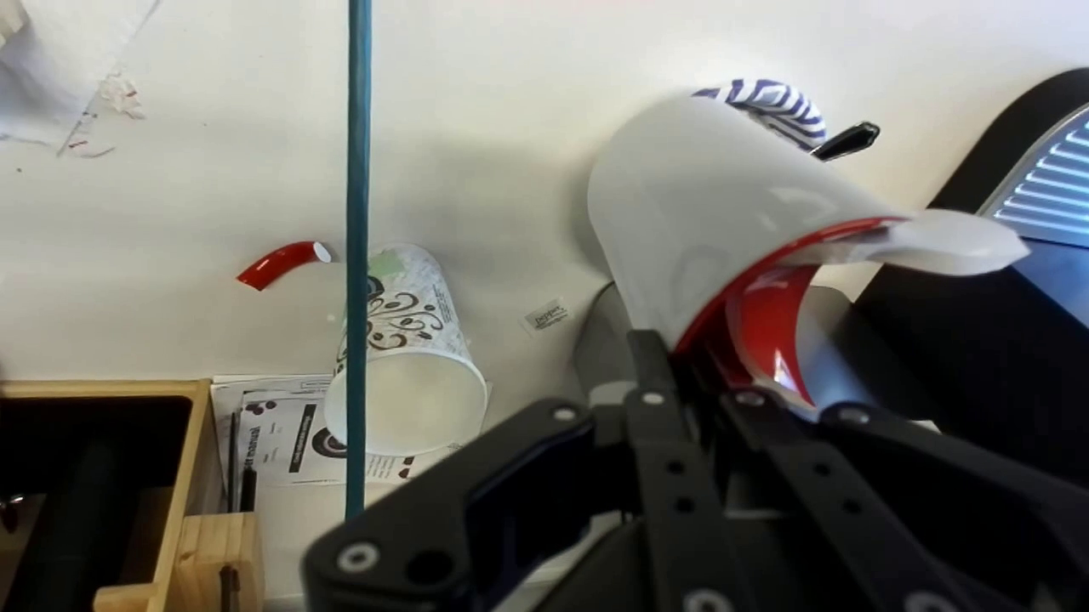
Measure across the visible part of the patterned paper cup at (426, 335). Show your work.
Physical size: about 12.7 cm
Endpoints: (426, 251), (426, 451)
Size in the image = 451 - 251 = 200 px
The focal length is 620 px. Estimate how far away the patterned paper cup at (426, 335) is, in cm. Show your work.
Depth = focal length * physical size / size in the image = 620 * 12.7 / 200 = 39.4 cm
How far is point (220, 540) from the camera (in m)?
0.37
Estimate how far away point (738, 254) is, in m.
0.15
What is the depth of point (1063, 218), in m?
0.48
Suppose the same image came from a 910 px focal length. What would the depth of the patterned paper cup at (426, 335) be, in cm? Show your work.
Depth = focal length * physical size / size in the image = 910 * 12.7 / 200 = 57.8 cm
